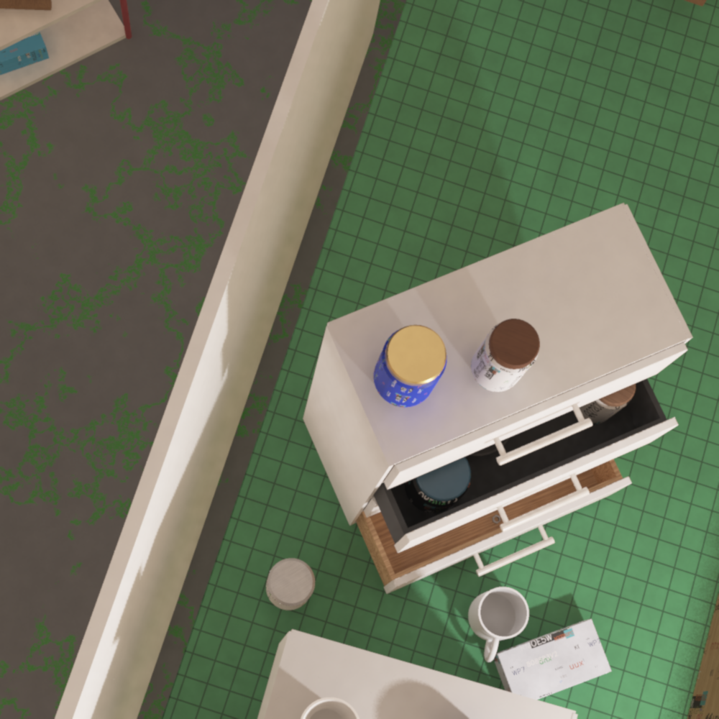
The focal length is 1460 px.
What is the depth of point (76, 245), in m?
3.21
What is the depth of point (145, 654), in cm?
262.6
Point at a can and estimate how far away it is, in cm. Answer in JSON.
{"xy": [290, 584], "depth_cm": 227.4}
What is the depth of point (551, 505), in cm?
205.2
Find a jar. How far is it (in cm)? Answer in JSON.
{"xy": [439, 487], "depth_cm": 200.0}
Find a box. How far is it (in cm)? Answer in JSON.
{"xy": [553, 661], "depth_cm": 233.9}
